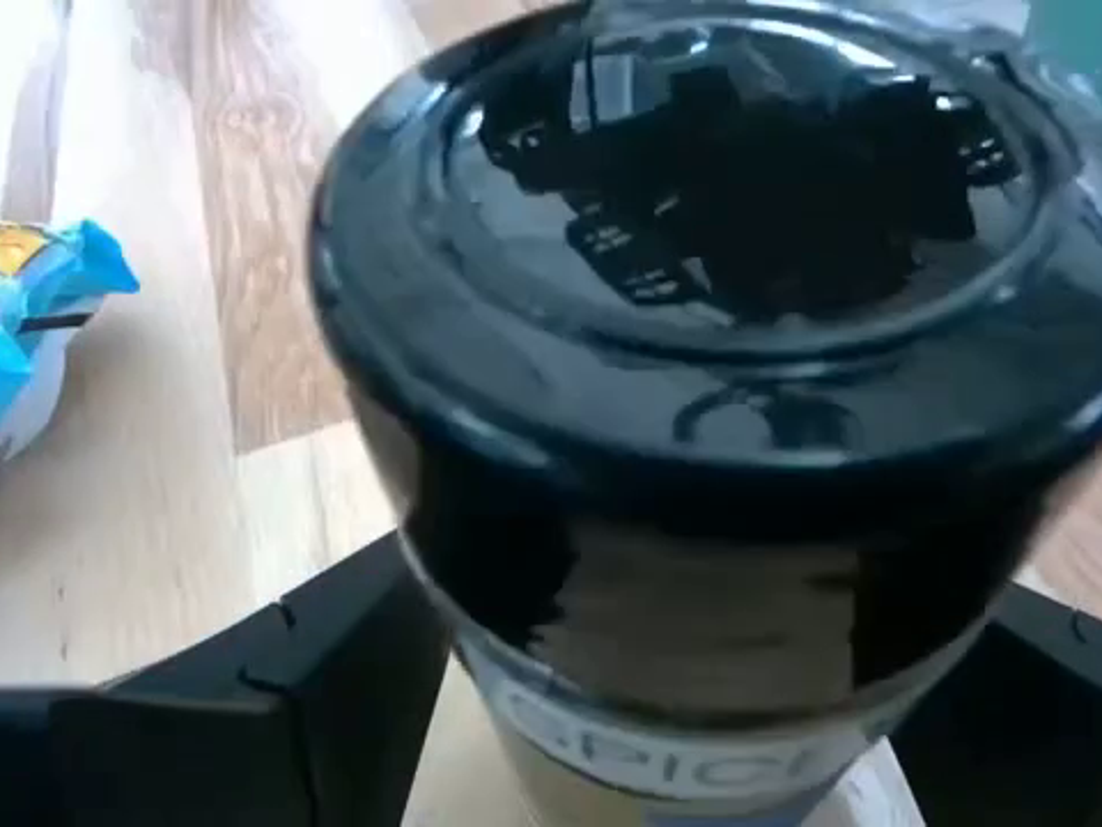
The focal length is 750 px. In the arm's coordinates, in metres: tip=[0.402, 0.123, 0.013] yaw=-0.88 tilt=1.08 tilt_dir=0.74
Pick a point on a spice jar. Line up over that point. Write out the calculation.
Spice jar: at (754, 414)
Spot straight below the gripper: (654, 542)
Gap right in the picture ~ 0.005 m
Gap up in the picture ~ -0.029 m (as if seen from straight overhead; perspective puts the point's pixel above the landing spot)
Picture right, in the arm's axes = (cos(yaw), sin(yaw)) = (cos(-0.88), sin(-0.88)) = (0.637, -0.771)
Picture up, in the arm's axes = (-sin(yaw), cos(yaw)) = (0.771, 0.637)
Move = gap right * picture right + gap up * picture up = 0.005 * (0.637, -0.771) + (-0.029) * (0.771, 0.637) = (-0.019, -0.022) m
New position = tip + move = (0.402, 0.123) + (-0.019, -0.022) = (0.383, 0.101) m
Length of the move = sqrt((-0.019)**2 + (-0.022)**2) = 0.029 m
Lined up to begin with (within 0.02 m)? 0.029 >= 0.02, so no
